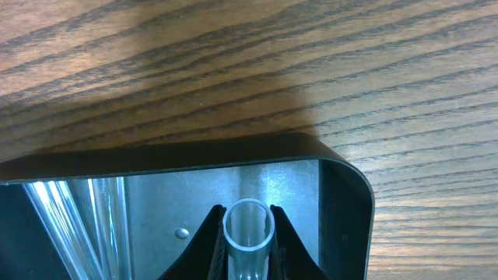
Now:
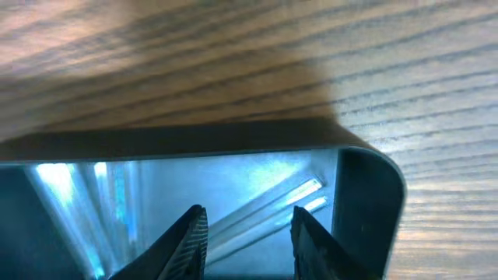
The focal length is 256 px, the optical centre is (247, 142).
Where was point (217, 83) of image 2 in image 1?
[209, 108]
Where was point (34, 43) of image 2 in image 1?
[43, 73]
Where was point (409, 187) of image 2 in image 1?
[391, 204]
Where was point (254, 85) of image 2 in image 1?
[242, 110]
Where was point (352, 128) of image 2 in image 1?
[333, 149]
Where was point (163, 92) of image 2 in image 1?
[160, 116]
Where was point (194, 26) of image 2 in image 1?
[188, 58]
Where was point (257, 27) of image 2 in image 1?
[245, 59]
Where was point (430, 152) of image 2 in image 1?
[407, 170]
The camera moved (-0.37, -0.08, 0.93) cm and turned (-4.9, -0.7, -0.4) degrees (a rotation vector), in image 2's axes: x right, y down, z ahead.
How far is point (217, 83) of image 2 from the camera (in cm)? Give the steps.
Match in image 1: (209, 108)
Lens distortion: small
Corrected for the turn = (209, 108) rotated by (4.9, 0.7, 0.4) degrees = (212, 85)
Shift in x = 212 - 217 = -5 px, too small to triangulate
Depth by eye ≈ 11.2 cm
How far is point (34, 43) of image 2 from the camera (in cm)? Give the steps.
Match in image 1: (43, 73)
Lens distortion: small
Corrected for the turn = (43, 73) rotated by (4.9, 0.7, 0.4) degrees = (43, 48)
Shift in x = 43 - 34 = 9 px, too small to triangulate
Depth by eye ≈ 10.9 cm
